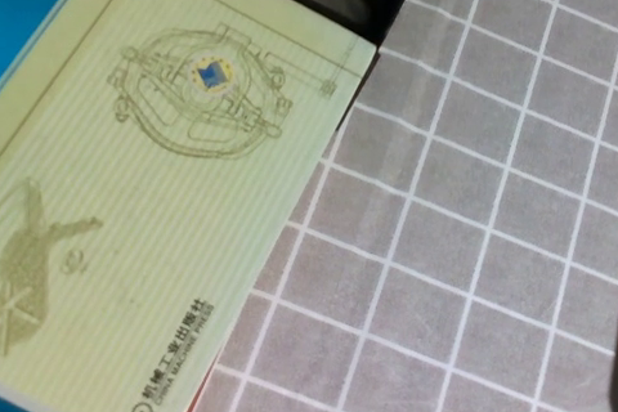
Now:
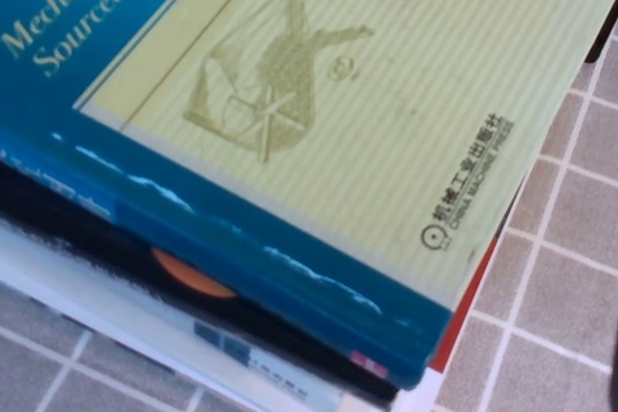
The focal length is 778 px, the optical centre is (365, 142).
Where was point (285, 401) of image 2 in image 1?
out of view
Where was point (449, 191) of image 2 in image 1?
[157, 371]
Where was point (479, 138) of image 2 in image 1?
[185, 322]
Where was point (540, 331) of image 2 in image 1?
[266, 377]
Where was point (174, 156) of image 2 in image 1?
out of view
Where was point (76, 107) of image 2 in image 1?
out of view
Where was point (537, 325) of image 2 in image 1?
[264, 372]
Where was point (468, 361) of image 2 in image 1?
[206, 407]
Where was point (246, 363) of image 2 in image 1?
out of view
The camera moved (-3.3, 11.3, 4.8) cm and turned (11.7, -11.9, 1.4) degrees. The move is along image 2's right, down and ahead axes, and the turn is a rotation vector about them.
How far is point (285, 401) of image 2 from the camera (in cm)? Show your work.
In image 1: out of view, so can't triangulate
Depth: about 23.1 cm
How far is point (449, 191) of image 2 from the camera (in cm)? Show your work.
In image 1: (157, 371)
Lens distortion: small
Corrected for the turn = (157, 371) rotated by (-11.7, 11.9, -1.4) degrees = (321, 550)
Parallax in y = 550 - 191 = 359 px
Pixels from centre = 550 - 142 = 408 px
Depth = (focal length * move down - pixels from centre * move ahead) / parallax = (778 * 11.3 - 408 * 4.8) / 359 = (8791.4 - 1958.4) / 359 = 6833 / 359 = 19.0 cm
